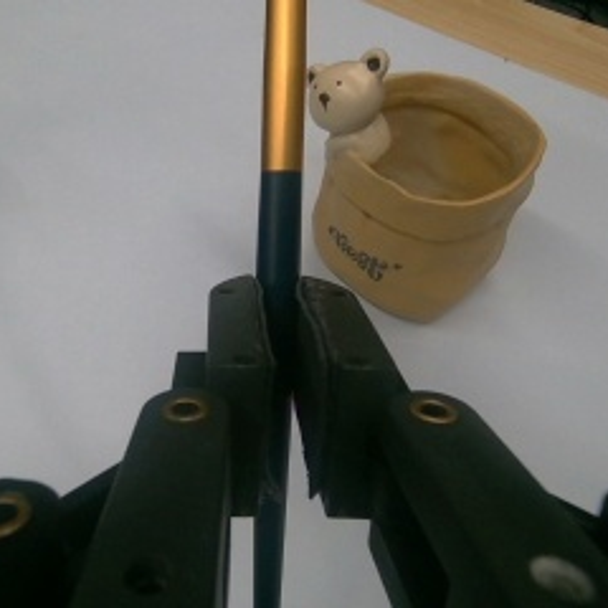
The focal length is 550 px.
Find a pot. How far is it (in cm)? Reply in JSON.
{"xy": [431, 214], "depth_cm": 18.9}
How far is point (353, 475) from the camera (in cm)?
7.9
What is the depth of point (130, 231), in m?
0.303
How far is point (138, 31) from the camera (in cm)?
41.4
